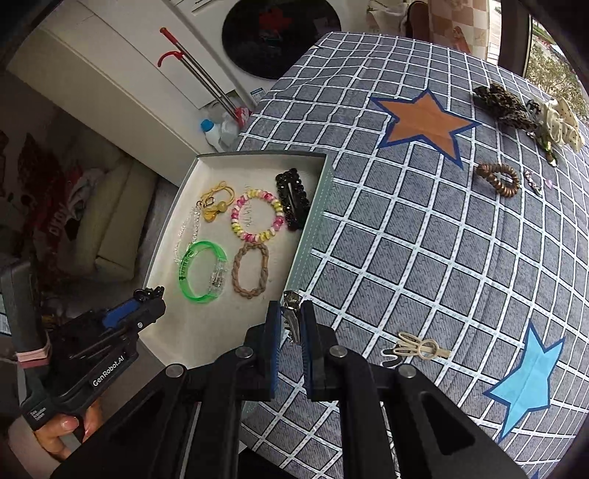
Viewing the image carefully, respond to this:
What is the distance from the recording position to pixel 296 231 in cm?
24.4

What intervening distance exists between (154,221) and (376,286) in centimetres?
144.5

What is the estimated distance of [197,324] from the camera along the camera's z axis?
0.262 metres

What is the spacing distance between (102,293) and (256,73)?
173.1 centimetres

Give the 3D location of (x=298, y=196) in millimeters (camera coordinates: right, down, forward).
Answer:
(11, -61, 246)

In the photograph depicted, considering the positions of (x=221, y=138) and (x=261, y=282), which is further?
(x=221, y=138)

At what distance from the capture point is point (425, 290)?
7.13 inches

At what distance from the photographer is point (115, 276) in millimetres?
925

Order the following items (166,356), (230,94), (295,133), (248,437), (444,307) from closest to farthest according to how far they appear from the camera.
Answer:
(444,307) → (248,437) → (166,356) → (295,133) → (230,94)

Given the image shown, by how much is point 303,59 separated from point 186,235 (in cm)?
42.0

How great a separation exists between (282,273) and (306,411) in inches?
5.90

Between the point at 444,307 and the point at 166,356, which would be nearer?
the point at 444,307

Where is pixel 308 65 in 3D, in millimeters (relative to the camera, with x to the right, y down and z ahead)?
(40, -371, 340)

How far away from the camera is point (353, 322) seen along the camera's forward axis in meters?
0.200

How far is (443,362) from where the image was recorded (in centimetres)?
15.4

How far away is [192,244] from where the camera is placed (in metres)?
0.300

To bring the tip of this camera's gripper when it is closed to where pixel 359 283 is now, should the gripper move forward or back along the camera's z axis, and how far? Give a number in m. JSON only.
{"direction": "forward", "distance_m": 0.079}

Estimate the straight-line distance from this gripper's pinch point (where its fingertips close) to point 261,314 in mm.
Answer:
112

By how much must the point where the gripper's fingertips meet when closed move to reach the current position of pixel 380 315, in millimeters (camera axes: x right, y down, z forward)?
(84, 23, 63)

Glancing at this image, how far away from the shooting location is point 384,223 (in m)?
0.214

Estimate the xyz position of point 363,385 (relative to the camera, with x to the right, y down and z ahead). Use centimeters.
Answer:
(2.2, 3.9, 5.5)

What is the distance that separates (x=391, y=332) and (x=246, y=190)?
0.239 metres

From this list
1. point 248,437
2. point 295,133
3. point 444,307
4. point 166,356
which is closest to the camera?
point 444,307

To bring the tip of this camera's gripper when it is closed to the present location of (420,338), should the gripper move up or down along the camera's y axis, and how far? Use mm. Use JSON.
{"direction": "down", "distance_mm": 42}

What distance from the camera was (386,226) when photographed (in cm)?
21.2

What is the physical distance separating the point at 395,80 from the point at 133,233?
132.9 cm

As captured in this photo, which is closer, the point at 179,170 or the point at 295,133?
the point at 295,133
